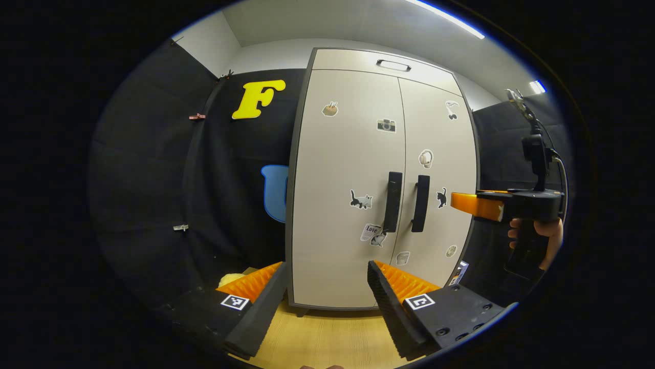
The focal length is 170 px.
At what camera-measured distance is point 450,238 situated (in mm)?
330

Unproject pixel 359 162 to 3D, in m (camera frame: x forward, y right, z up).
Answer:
(0.348, 0.072, 0.061)

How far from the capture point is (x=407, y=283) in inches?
3.54

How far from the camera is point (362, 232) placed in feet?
1.157

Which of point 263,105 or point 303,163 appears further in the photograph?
point 263,105

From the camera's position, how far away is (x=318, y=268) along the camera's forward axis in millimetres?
366

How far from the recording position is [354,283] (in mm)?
362

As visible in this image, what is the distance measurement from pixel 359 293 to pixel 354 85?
2.100 ft

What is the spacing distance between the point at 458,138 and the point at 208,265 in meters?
1.379

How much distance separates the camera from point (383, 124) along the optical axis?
341mm

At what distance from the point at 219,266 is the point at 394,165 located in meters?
1.125

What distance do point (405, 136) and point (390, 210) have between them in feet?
0.651

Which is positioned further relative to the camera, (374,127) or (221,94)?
(221,94)

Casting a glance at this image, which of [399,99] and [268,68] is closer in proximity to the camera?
[399,99]

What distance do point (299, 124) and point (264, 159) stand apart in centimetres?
47.4

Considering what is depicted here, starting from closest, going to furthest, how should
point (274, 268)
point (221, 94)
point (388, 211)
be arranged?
point (274, 268), point (388, 211), point (221, 94)

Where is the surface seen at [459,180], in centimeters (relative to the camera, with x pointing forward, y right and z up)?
(32.5, 34.9, 1.8)

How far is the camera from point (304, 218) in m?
0.361

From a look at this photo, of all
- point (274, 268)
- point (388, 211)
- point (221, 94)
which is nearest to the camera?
point (274, 268)

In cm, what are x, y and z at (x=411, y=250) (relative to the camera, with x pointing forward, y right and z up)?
(34.1, 21.1, -18.1)

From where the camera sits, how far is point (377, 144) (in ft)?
1.127

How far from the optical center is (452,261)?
330 millimetres

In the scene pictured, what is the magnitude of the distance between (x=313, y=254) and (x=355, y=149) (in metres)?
0.294
